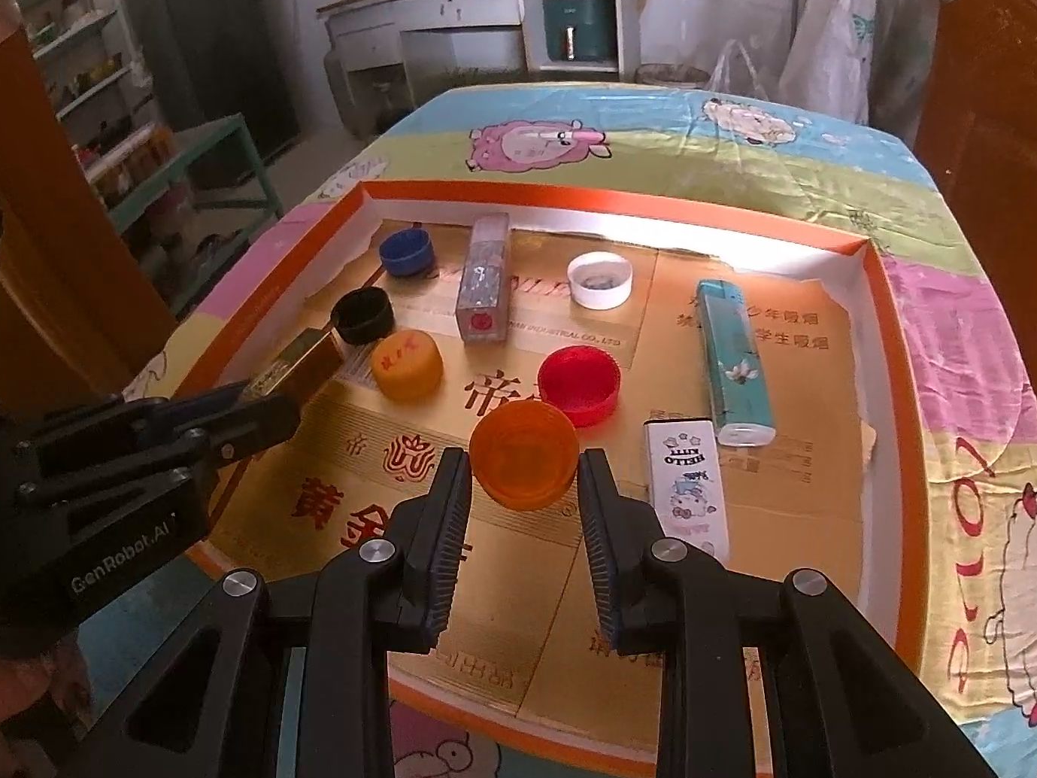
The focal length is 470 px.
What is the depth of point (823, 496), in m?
0.14
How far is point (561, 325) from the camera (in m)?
0.21
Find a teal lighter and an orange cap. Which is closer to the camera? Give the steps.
Teal lighter: pixel (743, 418), depth ≈ 14.7 cm
Orange cap: pixel (526, 445), depth ≈ 12.4 cm
Compare the depths: 12.4 < 14.7
Closer to the camera: orange cap
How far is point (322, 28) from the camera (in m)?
1.93
